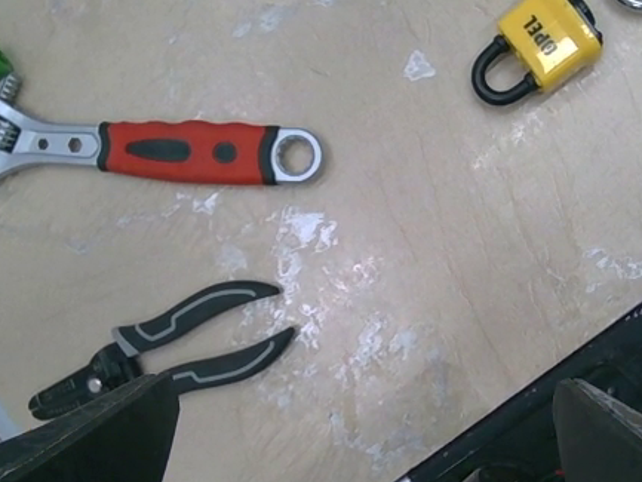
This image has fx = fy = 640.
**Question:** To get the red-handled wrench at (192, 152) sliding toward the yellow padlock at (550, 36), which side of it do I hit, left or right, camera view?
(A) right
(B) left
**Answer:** (B)

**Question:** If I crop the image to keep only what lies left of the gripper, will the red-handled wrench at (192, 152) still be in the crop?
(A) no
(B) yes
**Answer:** (B)

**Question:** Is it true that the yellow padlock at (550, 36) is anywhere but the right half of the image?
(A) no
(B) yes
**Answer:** (A)

